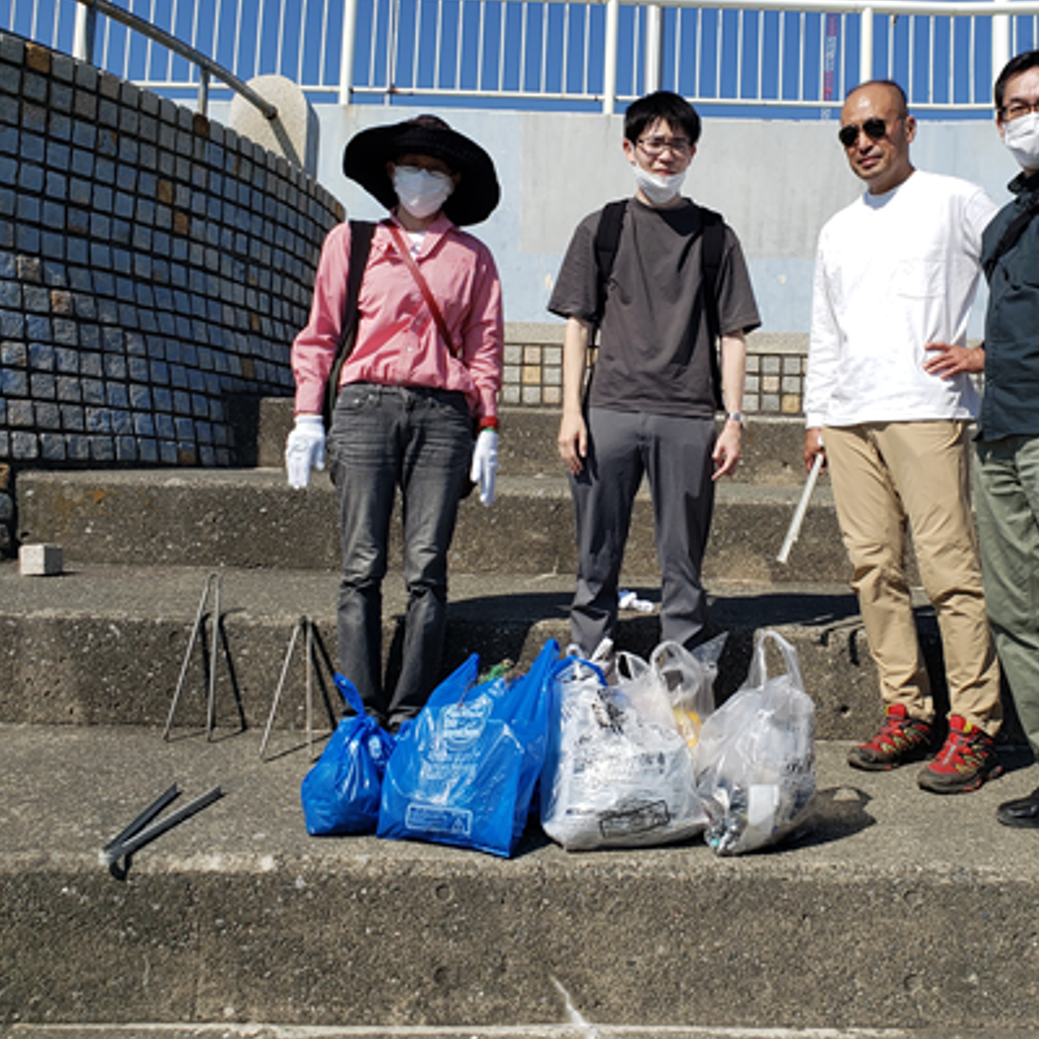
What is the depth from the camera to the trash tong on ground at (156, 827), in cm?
218.1
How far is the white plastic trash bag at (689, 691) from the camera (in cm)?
248.4
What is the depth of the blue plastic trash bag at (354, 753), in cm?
223.8
